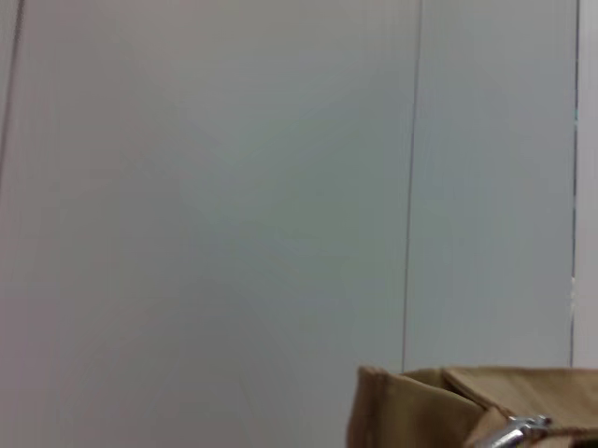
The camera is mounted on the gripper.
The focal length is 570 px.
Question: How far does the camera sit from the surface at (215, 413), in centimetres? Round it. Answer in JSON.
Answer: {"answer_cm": 44}

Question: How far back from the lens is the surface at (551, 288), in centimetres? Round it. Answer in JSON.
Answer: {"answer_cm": 79}

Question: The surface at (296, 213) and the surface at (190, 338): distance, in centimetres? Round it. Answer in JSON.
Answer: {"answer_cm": 14}

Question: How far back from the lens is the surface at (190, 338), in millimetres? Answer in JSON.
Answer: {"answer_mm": 426}

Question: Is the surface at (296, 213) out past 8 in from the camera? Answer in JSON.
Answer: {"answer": true}

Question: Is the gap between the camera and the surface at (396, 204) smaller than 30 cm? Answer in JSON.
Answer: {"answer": false}

